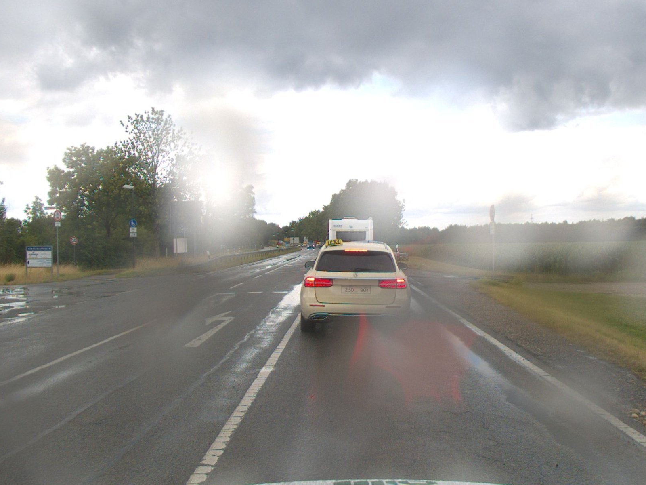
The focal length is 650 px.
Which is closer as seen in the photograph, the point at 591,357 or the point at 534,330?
the point at 591,357

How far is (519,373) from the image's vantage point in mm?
7482

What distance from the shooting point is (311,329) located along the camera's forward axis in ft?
34.7

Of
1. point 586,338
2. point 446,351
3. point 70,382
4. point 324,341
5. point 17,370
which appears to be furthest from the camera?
point 586,338

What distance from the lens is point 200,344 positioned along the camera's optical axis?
9684 millimetres

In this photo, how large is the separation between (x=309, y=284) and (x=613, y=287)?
1994 cm

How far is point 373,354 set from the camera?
9723mm

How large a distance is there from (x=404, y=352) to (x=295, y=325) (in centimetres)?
292

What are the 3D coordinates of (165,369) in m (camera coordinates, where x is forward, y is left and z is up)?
(7.93, 1.89, -1.45)

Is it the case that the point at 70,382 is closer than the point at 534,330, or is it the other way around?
the point at 70,382

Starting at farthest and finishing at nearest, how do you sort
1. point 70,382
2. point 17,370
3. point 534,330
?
1. point 534,330
2. point 17,370
3. point 70,382

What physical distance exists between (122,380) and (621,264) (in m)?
32.2

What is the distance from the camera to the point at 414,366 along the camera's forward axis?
800 cm

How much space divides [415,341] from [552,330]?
3.58 m

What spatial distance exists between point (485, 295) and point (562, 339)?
9.11 metres

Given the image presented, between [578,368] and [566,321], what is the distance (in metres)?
4.46

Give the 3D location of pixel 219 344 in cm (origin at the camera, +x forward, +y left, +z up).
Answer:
(979, 154, -144)

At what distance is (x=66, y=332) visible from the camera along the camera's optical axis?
1192 cm

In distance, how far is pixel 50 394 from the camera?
6.78 meters

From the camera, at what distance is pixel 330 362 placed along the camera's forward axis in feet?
26.9

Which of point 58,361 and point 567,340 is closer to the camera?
point 58,361

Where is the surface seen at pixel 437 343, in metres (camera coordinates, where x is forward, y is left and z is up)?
(9.93, -1.74, -1.48)

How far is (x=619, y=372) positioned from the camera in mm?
8043
